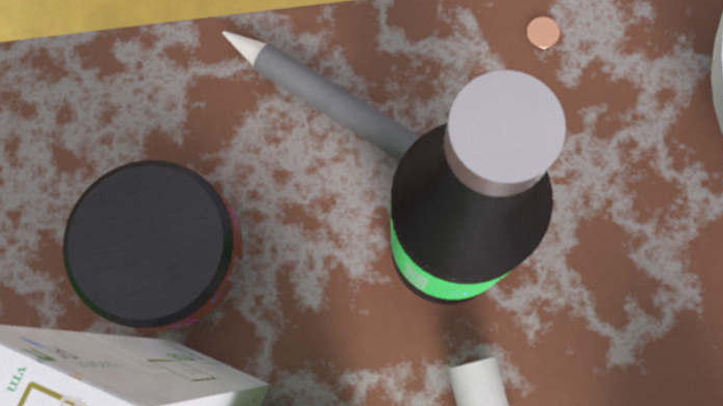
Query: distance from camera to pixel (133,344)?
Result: About 0.337 m
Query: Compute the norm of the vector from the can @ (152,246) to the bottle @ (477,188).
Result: About 0.231 m
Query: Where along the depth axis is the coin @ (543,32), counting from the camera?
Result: About 0.452 m
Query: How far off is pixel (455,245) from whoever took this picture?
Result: About 0.273 m
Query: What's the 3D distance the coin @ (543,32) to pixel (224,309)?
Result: About 0.232 m
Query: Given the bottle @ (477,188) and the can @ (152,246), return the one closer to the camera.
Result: The bottle
